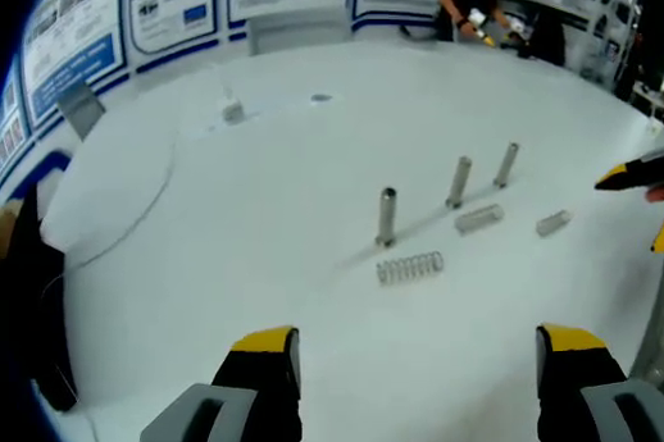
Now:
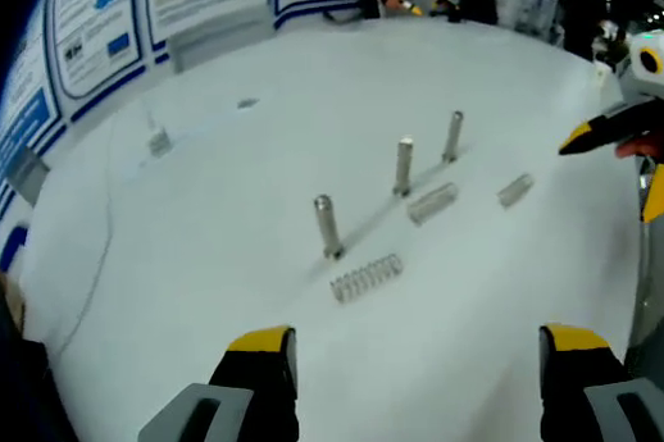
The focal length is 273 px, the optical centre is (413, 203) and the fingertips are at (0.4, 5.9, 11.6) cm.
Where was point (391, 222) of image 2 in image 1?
[439, 227]
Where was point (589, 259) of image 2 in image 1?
[607, 292]
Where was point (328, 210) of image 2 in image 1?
[391, 202]
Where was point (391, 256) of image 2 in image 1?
[435, 253]
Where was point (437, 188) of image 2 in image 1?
[485, 207]
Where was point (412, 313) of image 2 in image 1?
[443, 306]
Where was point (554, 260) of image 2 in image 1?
[576, 288]
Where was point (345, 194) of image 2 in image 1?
[403, 195]
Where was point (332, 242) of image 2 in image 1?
[386, 231]
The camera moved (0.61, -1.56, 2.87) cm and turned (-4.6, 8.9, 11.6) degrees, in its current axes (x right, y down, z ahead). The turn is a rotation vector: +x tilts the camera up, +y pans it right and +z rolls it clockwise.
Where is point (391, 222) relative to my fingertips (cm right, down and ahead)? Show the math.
Match in image 1: (439, 227)
Lens distortion: small
Without the rotation = (439, 227) rotated by (4.6, -8.9, -11.6) degrees = (399, 204)
Shift in y = 204 − 222 = -18 px
Pixels from centre = 204 − 203 = 1 px
Depth = (focal length × move down − pixels from centre × move ahead) / shift = (273 × (-1.56) − 1 × 2.87) / (-18) = (-425.88 − 2.87) / (-18) = -428.75 / (-18) = 23.8 cm
Right of the camera = (x − centre x) × depth / focal length = (391 − 413) × 23.8 / 273 = -1.9 cm
Down from the camera = (y − centre y) × depth / focal length = (222 − 203) × 23.8 / 273 = 1.7 cm
Offset = (right, down, depth) − fingertips = (-1.9, 1.7, 23.8) − (0.4, 5.9, 11.6) = (-2.3, -4.2, 12.2) cm
Is that point where the fingertips would close? no
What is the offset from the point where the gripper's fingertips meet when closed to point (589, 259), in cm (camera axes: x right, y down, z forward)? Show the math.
Match in image 1: (607, 292)
Lens distortion: too large to triangulate
Depth by eye ≈ 21.9 cm
Right of the camera ≈ 16.9 cm
Down from the camera ≈ 5.4 cm
Offset = (right, down, depth) − fingertips = (16.9, 5.4, 21.9) − (0.4, 5.9, 11.6) = (16.5, -0.5, 10.3) cm
Is that point where the fingertips would close? no
